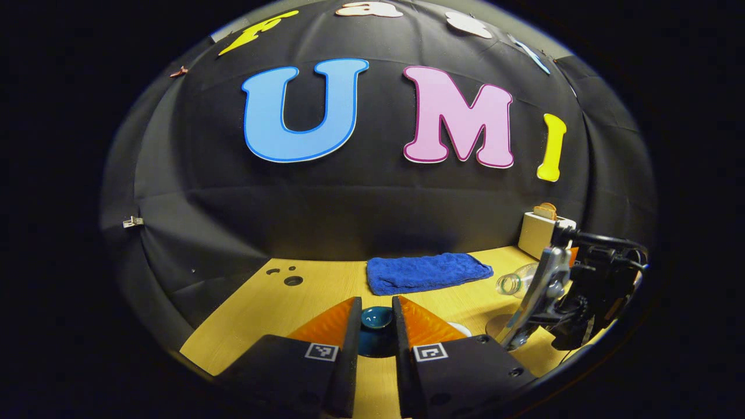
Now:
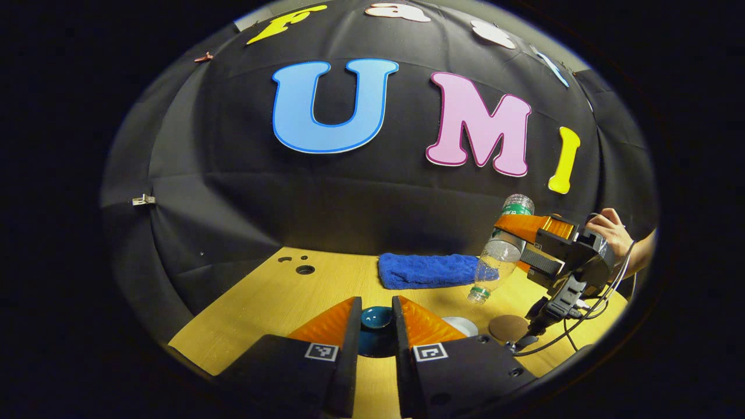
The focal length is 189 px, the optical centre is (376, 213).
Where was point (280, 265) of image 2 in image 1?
[269, 277]
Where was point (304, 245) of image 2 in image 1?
[290, 255]
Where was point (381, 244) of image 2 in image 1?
[368, 249]
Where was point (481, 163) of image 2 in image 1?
[463, 157]
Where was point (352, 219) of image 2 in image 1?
[335, 226]
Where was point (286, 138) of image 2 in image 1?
[258, 149]
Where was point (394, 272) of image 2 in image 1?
[382, 278]
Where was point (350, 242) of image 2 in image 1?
[336, 249]
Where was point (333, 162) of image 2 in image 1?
[309, 169]
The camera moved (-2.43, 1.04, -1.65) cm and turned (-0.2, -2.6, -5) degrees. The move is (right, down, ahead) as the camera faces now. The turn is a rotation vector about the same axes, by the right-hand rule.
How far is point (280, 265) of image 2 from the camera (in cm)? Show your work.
In image 1: (269, 277)
Lens distortion: too large to triangulate
Depth by eye ~ 47.1 cm
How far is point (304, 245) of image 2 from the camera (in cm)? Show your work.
In image 1: (290, 255)
Lens distortion: too large to triangulate
Depth by eye ~ 58.2 cm
